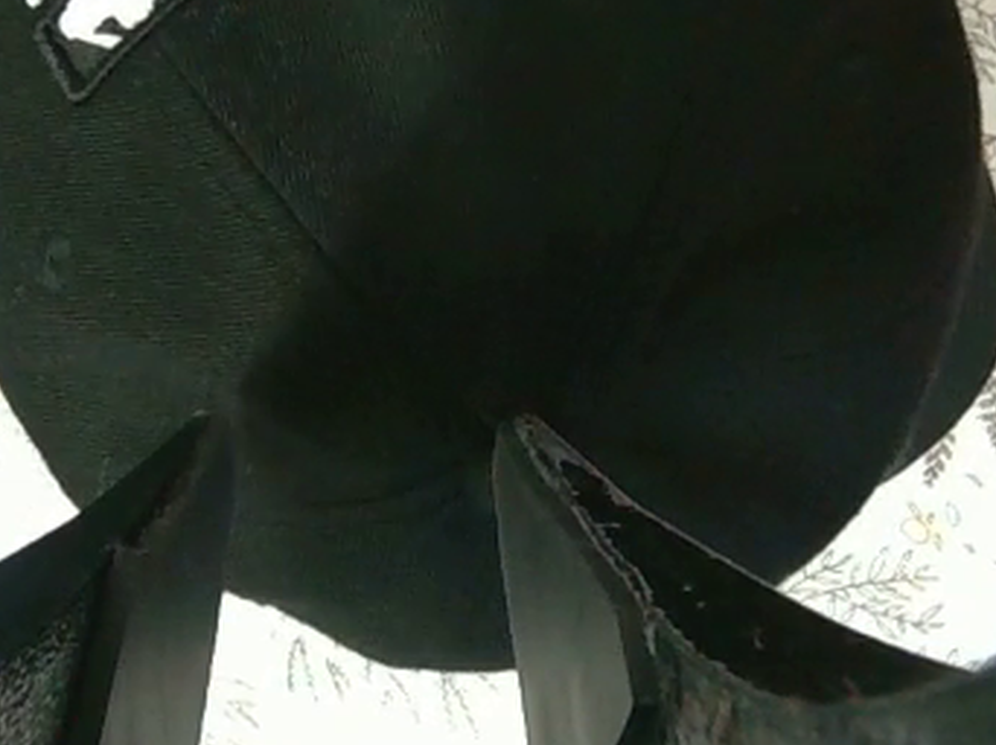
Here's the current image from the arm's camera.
gripper has to go right for the black cap at (479, 100)? Reply YES or NO. Answer: YES
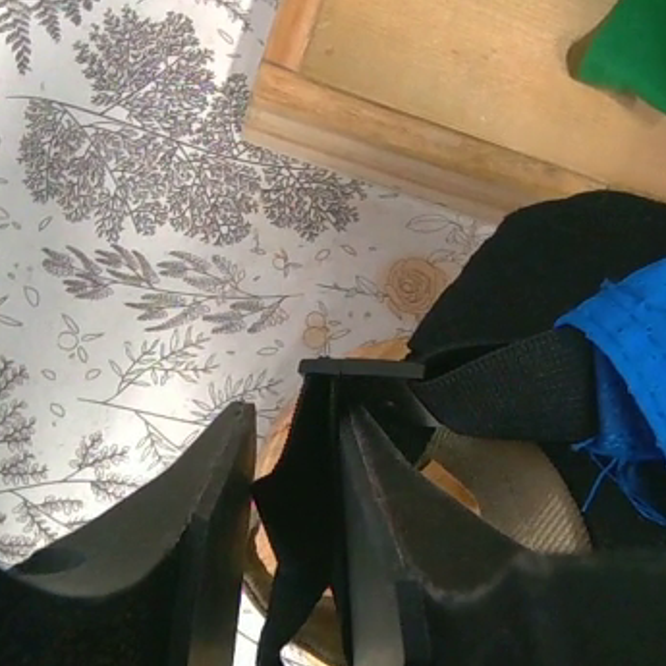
gripper has to go right for the black strap at (491, 388)? Reply YES or NO. Answer: YES
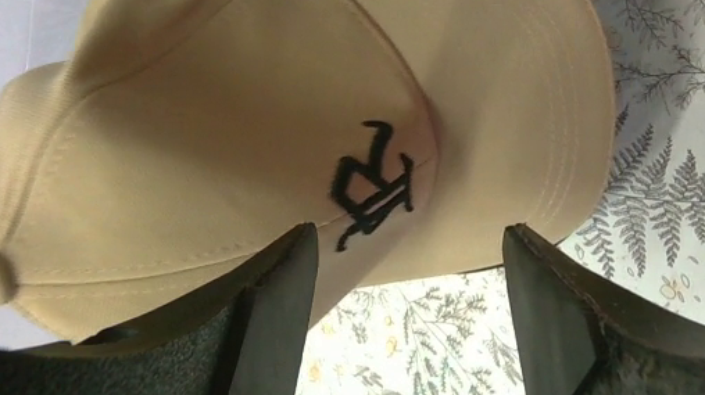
gripper has to go right for the dark embroidered letter at (374, 183)? Reply YES or NO. Answer: NO
